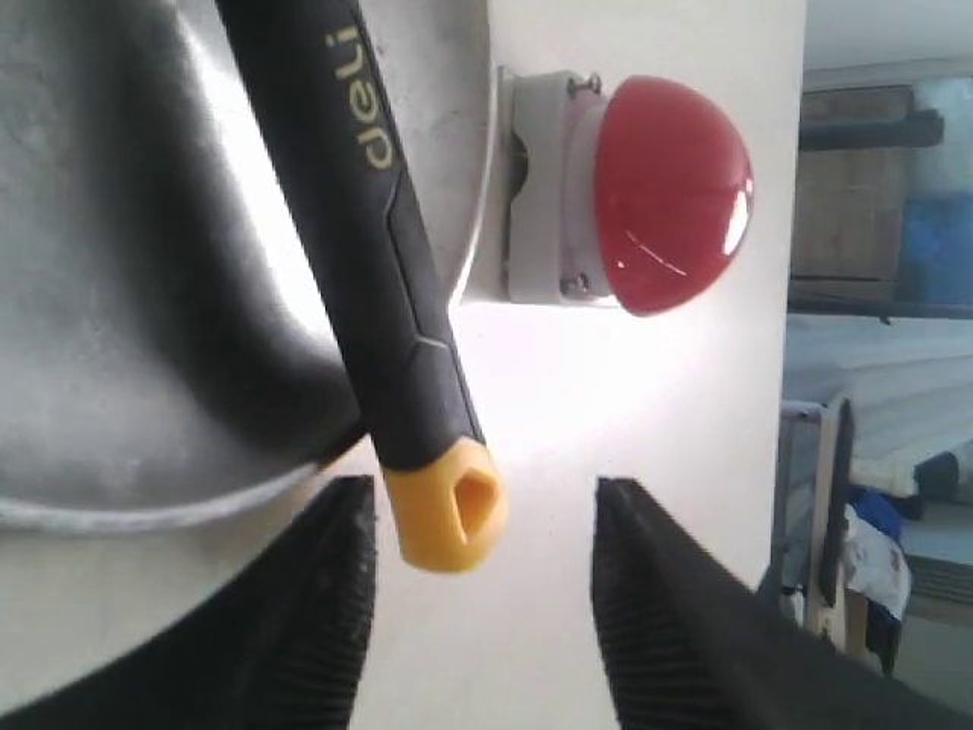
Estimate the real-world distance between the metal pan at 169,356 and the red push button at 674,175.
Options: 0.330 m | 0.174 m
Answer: 0.174 m
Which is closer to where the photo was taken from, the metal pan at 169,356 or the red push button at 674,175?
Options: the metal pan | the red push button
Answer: the metal pan
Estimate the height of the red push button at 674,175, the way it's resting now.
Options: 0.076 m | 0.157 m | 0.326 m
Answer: 0.076 m
